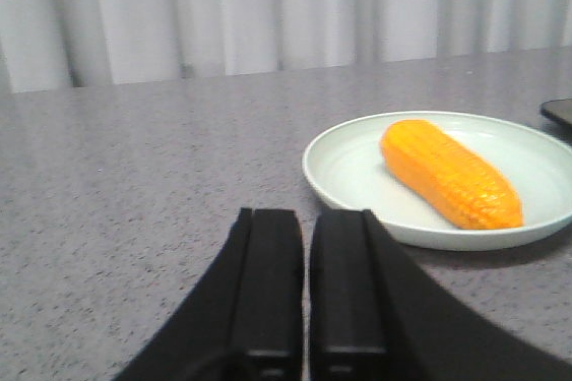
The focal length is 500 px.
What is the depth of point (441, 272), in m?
0.279
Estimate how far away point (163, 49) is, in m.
0.683
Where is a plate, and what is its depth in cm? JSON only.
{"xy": [555, 183], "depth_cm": 35.6}
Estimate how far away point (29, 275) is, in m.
0.294
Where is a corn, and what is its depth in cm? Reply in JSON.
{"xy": [464, 188], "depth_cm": 30.9}
